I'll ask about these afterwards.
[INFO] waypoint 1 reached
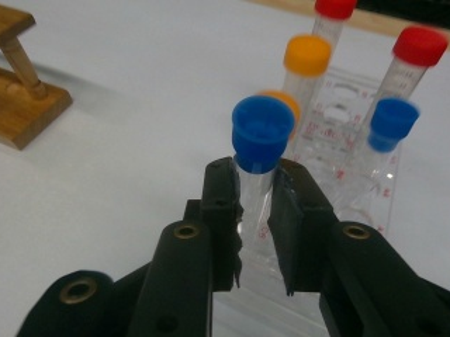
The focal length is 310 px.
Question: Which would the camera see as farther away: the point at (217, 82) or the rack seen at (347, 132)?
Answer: The point at (217, 82).

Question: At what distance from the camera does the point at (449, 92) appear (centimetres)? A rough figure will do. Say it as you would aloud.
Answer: Thirty-two centimetres.

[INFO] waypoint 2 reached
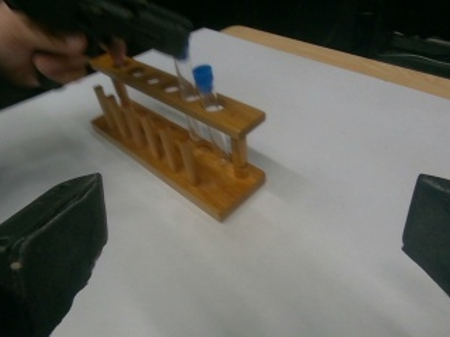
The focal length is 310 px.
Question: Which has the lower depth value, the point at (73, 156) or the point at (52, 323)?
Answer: The point at (52, 323).

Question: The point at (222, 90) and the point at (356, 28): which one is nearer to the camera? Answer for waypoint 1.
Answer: The point at (222, 90).

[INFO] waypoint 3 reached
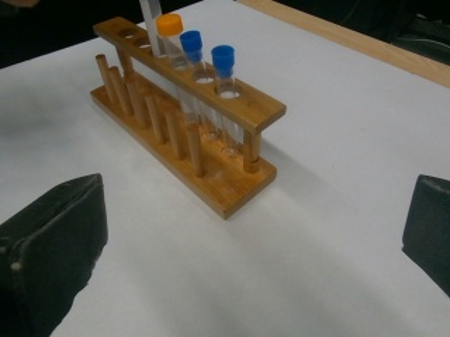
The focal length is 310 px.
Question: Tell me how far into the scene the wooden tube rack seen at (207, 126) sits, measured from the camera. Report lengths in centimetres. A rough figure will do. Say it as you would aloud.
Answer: Thirty-one centimetres.

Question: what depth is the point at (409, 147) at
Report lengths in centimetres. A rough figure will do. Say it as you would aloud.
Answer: Thirty-one centimetres.

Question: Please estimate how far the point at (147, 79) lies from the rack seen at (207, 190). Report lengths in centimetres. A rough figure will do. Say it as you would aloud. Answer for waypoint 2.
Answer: Fourteen centimetres.

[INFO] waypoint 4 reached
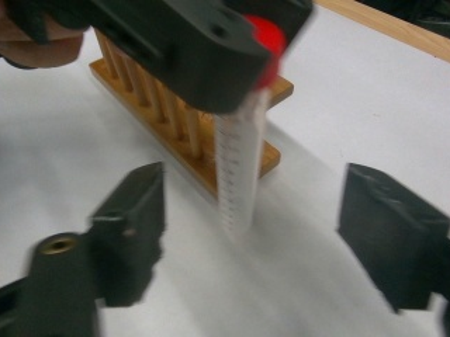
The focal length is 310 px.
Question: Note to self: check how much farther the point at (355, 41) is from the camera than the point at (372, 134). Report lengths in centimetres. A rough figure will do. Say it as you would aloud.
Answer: Ten centimetres.

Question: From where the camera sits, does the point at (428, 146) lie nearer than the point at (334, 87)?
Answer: Yes.

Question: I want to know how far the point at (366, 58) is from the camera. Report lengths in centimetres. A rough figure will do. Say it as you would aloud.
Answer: Thirty-eight centimetres.

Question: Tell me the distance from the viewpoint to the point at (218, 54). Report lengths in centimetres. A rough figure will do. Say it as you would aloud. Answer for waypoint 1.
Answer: Thirty-four centimetres.

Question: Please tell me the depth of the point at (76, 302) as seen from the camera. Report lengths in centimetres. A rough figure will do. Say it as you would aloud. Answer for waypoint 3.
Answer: Twenty-two centimetres.

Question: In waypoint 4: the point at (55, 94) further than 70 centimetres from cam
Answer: No.

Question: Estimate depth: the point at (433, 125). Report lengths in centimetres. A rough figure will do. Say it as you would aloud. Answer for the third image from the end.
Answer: Thirty-six centimetres.

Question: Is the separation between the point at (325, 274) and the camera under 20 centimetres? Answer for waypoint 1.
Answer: Yes.

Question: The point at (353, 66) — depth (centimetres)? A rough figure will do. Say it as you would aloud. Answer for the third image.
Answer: Forty-two centimetres.

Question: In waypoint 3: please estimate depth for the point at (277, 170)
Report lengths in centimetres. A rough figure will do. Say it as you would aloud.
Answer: Thirty centimetres.

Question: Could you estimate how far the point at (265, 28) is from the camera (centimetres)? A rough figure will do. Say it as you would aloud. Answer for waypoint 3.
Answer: Fifty centimetres.

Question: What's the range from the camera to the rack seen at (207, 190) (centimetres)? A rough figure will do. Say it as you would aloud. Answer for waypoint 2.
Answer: Twenty-nine centimetres.

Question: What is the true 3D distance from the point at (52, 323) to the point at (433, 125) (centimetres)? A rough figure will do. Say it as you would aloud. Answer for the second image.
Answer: Forty-two centimetres.

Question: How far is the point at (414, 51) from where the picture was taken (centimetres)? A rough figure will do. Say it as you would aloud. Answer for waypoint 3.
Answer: One hundred sixty-one centimetres.

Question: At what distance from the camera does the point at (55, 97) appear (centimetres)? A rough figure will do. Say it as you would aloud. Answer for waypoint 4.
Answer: Thirty-four centimetres.

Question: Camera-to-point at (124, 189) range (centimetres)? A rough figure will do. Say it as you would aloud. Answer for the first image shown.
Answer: Twenty-three centimetres.

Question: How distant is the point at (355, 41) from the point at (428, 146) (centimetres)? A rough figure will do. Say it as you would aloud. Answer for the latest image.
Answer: Nineteen centimetres.

